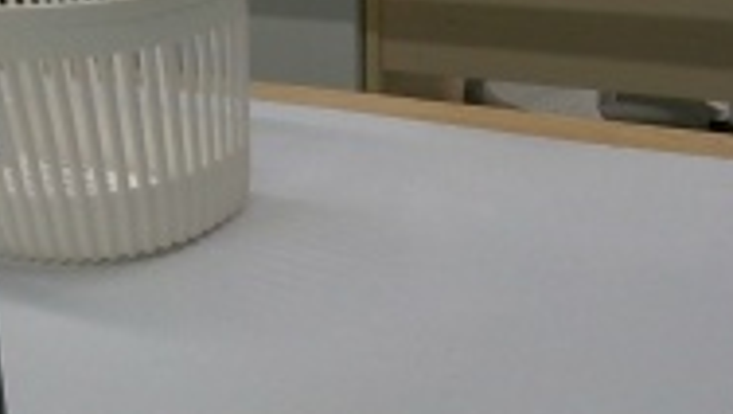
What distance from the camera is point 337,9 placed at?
1.564 metres

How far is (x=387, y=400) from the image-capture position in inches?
9.68

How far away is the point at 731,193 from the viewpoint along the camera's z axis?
37.7 cm

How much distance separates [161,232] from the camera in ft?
1.066

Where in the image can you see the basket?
(64, 107)

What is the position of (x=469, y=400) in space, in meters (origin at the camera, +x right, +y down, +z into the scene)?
(0.029, 0.056, 0.246)

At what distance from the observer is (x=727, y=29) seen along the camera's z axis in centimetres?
137.8

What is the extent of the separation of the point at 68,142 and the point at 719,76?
1.315 meters

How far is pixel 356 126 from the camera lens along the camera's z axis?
46.3 centimetres

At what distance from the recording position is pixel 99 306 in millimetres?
294

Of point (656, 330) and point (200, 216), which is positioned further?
point (200, 216)

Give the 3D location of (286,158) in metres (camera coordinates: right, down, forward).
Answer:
(-0.041, -0.024, 0.425)

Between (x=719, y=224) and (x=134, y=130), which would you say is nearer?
(x=134, y=130)

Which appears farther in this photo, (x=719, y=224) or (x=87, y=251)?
(x=719, y=224)

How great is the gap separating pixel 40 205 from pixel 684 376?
0.226 metres

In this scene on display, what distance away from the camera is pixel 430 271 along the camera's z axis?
315 millimetres

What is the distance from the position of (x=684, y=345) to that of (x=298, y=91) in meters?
0.353
